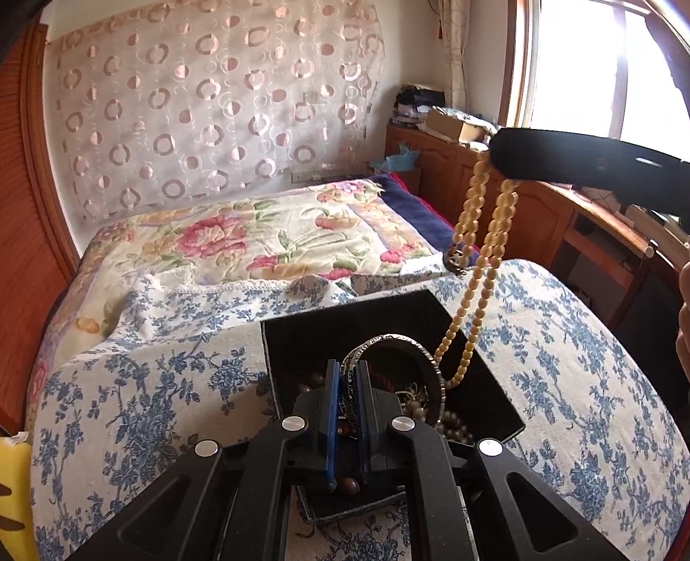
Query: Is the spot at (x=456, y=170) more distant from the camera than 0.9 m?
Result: yes
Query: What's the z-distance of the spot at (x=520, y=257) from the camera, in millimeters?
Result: approximately 1242 mm
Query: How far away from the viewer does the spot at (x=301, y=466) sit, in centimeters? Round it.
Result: approximately 6 cm
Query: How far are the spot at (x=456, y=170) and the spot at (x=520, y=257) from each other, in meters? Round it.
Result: approximately 0.64 m
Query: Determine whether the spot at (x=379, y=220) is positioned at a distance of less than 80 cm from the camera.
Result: no
